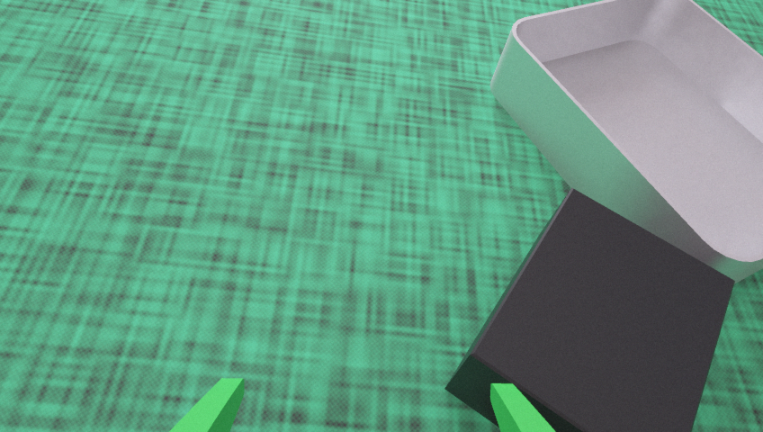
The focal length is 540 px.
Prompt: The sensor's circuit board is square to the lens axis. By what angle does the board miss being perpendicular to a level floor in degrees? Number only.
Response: 54

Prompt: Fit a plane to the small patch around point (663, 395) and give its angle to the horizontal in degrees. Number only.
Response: 0

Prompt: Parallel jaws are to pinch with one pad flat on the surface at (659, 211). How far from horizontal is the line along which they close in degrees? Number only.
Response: 0

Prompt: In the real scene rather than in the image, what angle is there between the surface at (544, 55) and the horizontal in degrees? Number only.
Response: 90

